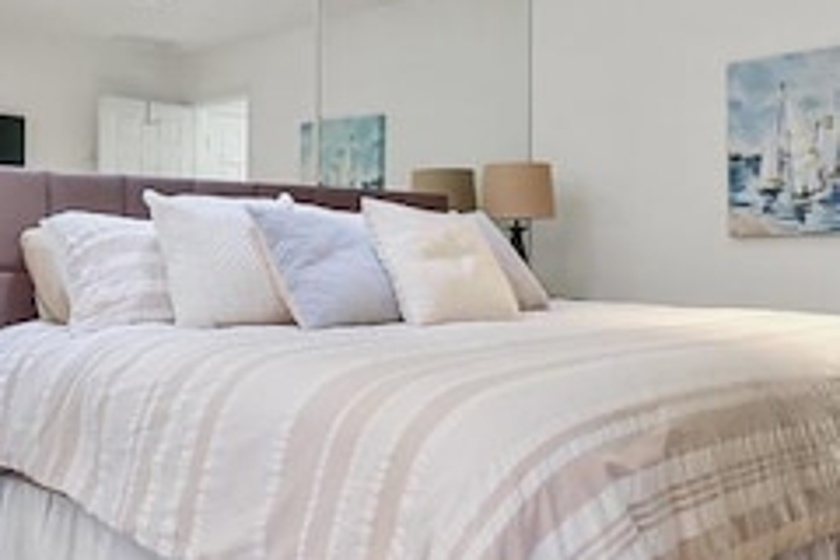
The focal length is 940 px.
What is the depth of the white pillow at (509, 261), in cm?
311.3
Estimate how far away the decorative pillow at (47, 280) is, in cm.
273.8
